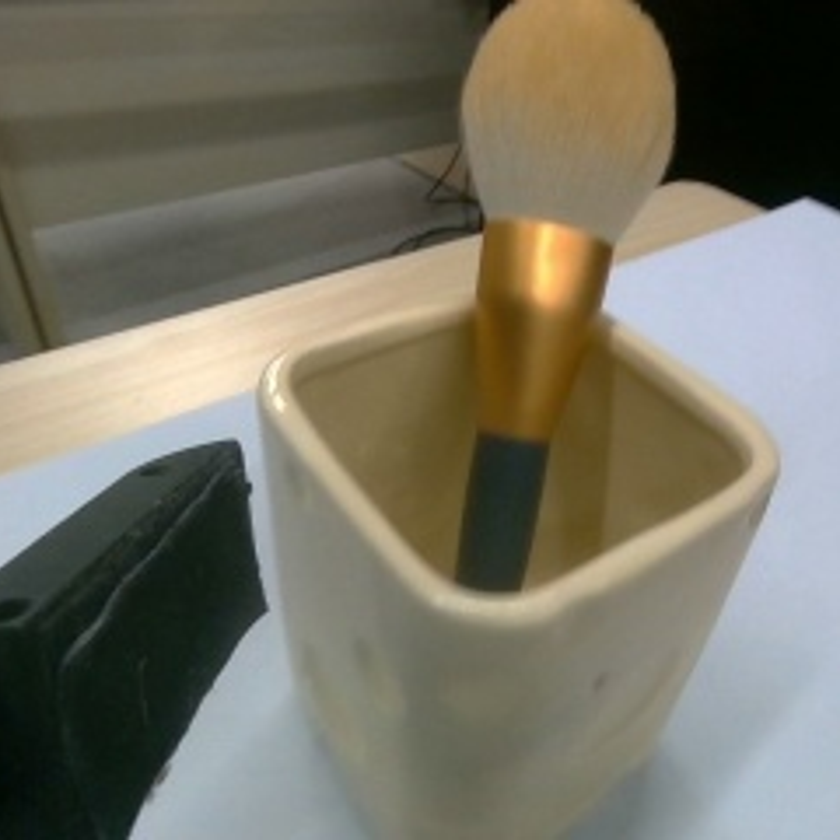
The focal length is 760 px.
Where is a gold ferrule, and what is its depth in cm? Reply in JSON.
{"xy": [547, 264], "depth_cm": 15.9}
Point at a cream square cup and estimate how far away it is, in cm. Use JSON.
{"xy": [488, 698], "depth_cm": 11.9}
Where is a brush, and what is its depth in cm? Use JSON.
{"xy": [568, 96], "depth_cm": 14.9}
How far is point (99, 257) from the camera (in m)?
1.484
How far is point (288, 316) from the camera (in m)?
0.393
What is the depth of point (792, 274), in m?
0.462
